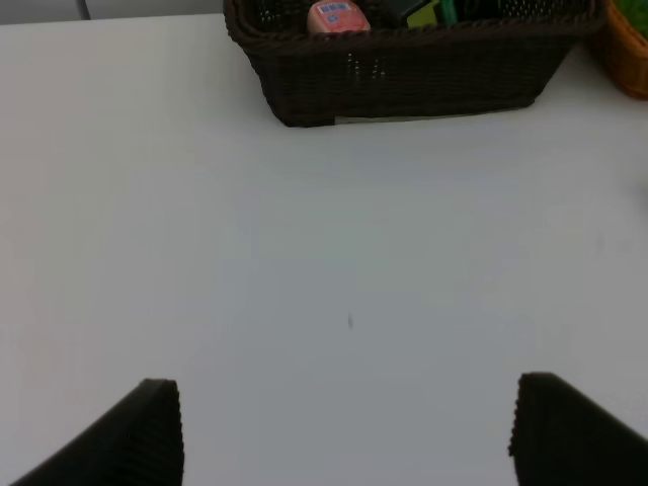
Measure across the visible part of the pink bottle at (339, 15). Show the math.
True size ≈ 5.1 cm
Edge pixels: (307, 17), (364, 15)
Size in pixels = sqrt((364 - 307)^2 + (17 - 15)^2) = 57 px
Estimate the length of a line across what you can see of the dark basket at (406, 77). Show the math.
True size ≈ 25.6 cm
Edge pixels: (250, 63), (561, 63)
Size in pixels = 561 - 250 = 311 px
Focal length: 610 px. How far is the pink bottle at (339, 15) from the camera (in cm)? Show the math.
Depth = focal length * true size / size in pixels = 610 * 5.1 / 57 = 54.6 cm
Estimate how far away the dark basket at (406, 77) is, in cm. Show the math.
Depth = focal length * true size / size in pixels = 610 * 25.6 / 311 = 50.2 cm
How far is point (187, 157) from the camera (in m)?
0.526
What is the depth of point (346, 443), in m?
0.381
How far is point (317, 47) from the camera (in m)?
0.463
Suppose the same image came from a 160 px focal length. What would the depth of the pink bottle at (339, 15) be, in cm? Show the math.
Depth = focal length * true size / size in pixels = 160 * 5.1 / 57 = 14.3 cm
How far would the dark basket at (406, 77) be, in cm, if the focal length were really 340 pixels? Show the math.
Depth = focal length * true size / size in pixels = 340 * 25.6 / 311 = 28.0 cm
